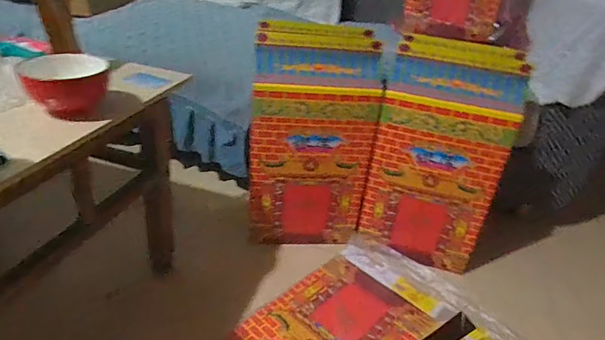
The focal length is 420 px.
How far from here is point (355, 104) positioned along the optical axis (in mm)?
1048

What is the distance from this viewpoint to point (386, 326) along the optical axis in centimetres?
103.0

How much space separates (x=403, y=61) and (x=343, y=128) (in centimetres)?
22.1

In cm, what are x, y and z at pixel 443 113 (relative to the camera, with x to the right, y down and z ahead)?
(33.5, -13.4, 101.0)

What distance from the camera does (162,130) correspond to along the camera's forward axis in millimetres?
968

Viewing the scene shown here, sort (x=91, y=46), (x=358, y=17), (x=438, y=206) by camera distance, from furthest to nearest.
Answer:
(x=358, y=17) > (x=91, y=46) > (x=438, y=206)

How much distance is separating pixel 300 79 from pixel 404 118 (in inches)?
10.67

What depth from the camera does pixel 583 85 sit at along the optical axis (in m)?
1.181

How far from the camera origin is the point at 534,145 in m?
1.365

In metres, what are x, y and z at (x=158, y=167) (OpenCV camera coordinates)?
(-0.333, -0.007, 0.981)

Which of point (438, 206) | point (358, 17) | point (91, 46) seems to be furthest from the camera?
point (358, 17)

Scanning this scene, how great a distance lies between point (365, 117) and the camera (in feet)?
3.491

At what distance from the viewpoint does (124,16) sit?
159.1 centimetres

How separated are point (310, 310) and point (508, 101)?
689 mm

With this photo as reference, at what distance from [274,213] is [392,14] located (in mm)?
1011

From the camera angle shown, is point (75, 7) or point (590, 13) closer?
point (590, 13)

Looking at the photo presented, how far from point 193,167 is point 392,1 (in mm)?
1026

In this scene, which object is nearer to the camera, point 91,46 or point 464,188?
point 464,188

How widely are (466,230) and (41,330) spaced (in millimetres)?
1031

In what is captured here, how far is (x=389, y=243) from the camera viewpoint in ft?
4.029

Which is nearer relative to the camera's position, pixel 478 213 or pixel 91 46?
pixel 478 213

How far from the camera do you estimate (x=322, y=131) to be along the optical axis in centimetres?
107.8

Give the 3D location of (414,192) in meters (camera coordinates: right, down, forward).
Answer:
(0.303, 0.062, 1.144)
